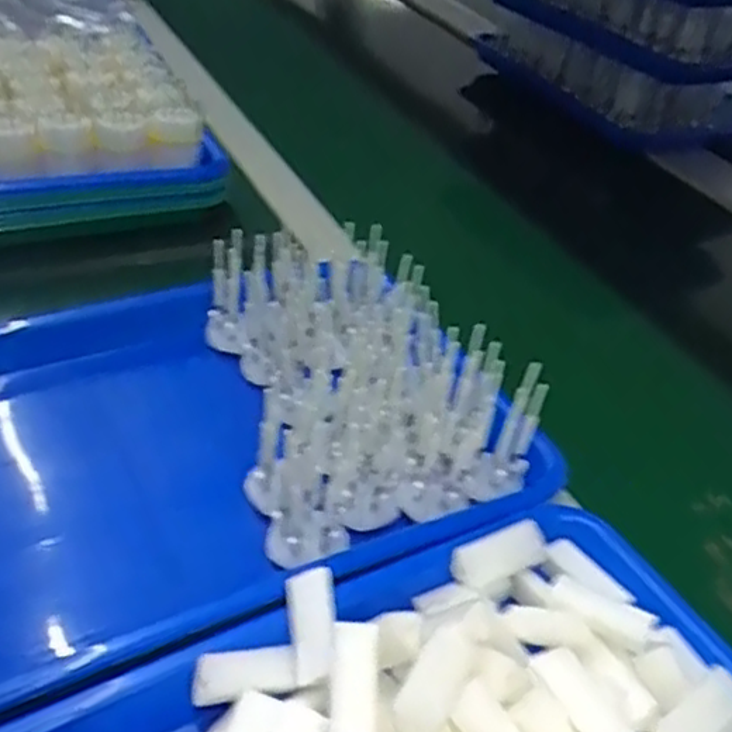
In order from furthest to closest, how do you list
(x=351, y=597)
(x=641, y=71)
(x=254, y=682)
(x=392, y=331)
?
(x=641, y=71) > (x=392, y=331) > (x=351, y=597) > (x=254, y=682)

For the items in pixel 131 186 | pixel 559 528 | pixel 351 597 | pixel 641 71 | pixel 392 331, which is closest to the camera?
pixel 351 597

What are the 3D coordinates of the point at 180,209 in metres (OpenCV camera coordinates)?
(-0.145, -0.123, 0.677)

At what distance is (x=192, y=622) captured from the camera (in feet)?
1.243

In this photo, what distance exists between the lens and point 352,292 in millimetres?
567

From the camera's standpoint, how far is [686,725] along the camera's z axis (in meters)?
0.348

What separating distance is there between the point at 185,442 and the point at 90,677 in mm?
172

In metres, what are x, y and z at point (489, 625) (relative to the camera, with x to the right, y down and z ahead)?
(0.050, 0.105, 0.354)

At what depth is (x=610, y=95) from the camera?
96.2cm

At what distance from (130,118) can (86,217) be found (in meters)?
0.085

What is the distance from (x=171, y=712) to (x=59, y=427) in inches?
8.27

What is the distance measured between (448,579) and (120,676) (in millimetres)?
153

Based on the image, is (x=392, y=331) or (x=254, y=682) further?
(x=392, y=331)

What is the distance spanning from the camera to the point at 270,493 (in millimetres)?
451

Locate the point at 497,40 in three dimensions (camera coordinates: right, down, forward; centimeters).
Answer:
(17.2, -42.6, 111.5)

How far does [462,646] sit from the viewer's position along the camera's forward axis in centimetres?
34.5

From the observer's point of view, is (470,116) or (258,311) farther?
(470,116)

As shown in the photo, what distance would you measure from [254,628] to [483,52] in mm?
934

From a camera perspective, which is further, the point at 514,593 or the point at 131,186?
the point at 131,186

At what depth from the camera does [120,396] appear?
1.721ft

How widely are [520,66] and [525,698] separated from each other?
91.7cm

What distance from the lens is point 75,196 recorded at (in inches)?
24.84

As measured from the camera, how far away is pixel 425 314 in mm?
518
